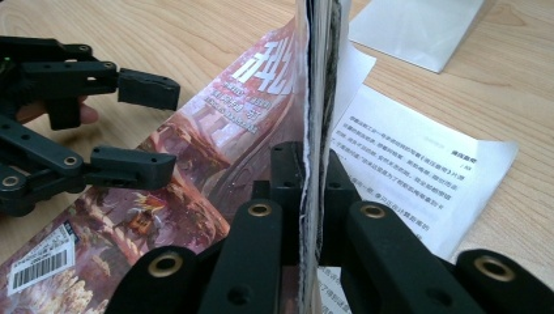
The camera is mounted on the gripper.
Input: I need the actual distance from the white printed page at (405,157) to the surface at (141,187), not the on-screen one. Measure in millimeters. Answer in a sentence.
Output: The actual distance between the white printed page at (405,157) and the surface at (141,187) is close to 158 millimetres.
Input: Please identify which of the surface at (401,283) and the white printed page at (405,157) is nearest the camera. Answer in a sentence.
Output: When the surface at (401,283) and the white printed page at (405,157) are compared by distance to the camera, the closer is the surface at (401,283).
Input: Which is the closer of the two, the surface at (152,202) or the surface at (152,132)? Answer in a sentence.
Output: The nearer to the camera, of the surface at (152,202) and the surface at (152,132), is the surface at (152,202).
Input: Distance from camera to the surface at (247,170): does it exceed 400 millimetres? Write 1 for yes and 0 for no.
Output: 0
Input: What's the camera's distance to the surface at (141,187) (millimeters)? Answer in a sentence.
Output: In camera coordinates, the surface at (141,187) has a depth of 166 millimetres.
